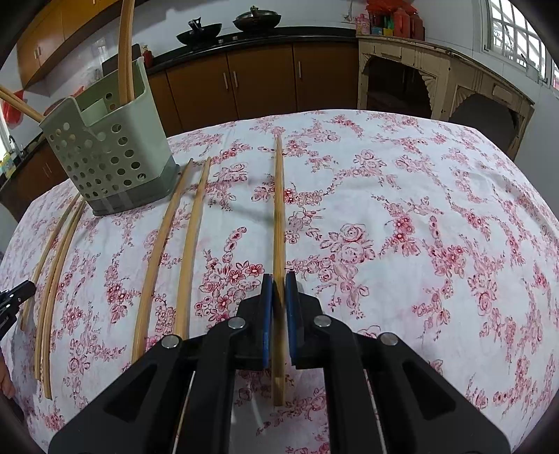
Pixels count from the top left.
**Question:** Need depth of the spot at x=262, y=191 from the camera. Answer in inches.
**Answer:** 7.6 inches.

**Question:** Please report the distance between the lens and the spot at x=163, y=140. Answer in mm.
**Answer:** 197 millimeters.

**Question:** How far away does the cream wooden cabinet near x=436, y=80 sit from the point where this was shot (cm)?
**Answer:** 45.4 centimeters.

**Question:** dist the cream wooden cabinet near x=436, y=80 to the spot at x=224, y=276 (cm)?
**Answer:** 84.4 centimeters.

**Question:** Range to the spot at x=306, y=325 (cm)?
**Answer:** 8.2 centimeters.

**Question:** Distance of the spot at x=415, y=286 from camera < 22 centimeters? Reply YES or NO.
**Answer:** YES.

